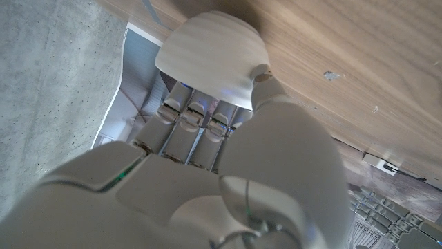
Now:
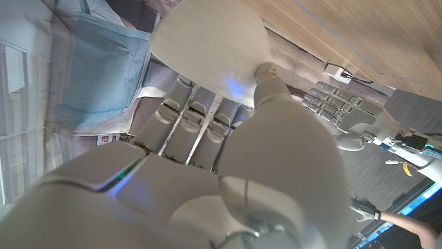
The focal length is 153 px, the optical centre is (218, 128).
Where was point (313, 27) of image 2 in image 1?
[350, 134]
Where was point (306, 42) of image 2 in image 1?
[341, 136]
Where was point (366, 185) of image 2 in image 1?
out of view
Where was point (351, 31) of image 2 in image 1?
[394, 148]
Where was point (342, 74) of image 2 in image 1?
[384, 166]
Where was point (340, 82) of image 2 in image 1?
[383, 172]
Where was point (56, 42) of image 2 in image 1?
[135, 131]
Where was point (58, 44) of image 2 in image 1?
[135, 133]
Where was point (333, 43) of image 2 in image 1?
[372, 146]
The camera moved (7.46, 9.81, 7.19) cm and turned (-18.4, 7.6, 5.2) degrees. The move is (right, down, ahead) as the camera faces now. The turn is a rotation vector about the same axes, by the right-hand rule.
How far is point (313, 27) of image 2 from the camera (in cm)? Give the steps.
Match in image 1: (350, 134)
Lens distortion: small, but non-square pixels can throw off triangulation
Estimated depth ≈ 48.0 cm
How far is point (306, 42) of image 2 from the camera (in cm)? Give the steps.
Match in image 1: (341, 136)
Lens distortion: small, but non-square pixels can throw off triangulation
Estimated depth ≈ 65.4 cm
